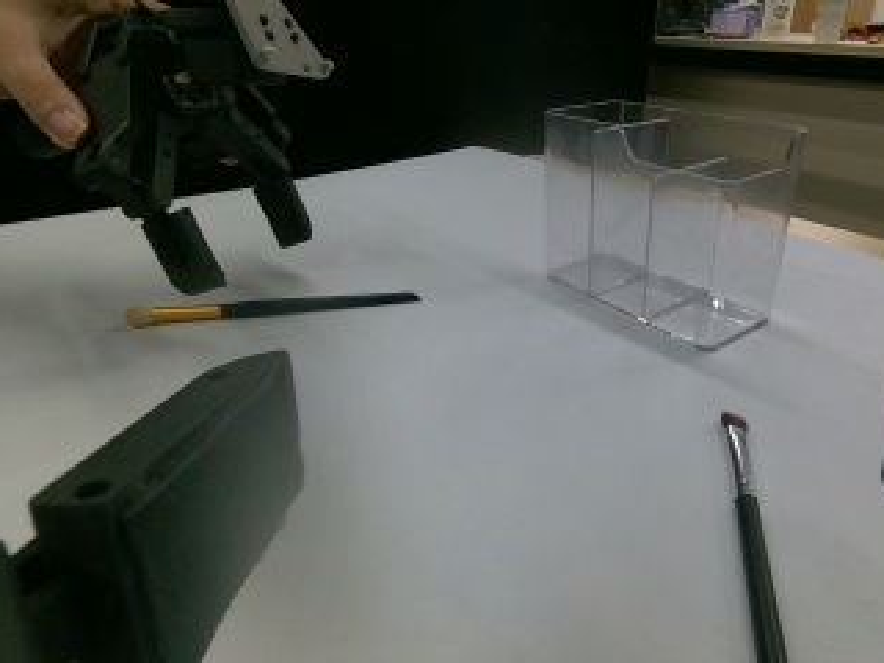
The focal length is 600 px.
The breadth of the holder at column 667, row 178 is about 12.9 cm.
